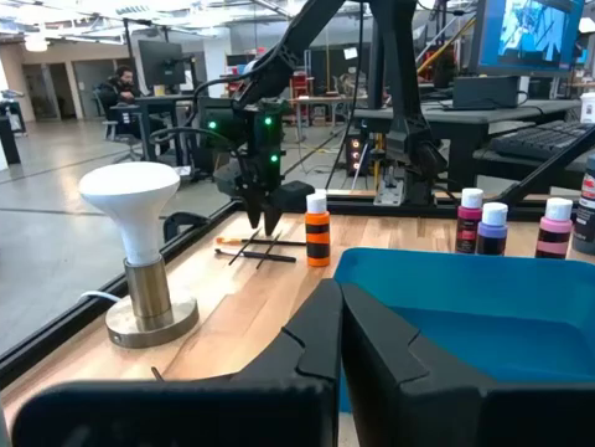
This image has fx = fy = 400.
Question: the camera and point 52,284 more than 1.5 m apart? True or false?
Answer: True

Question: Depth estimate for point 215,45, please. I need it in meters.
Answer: Around 4.42 m

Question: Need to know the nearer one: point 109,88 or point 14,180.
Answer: Point 14,180

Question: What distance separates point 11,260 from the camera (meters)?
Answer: Around 2.42 m

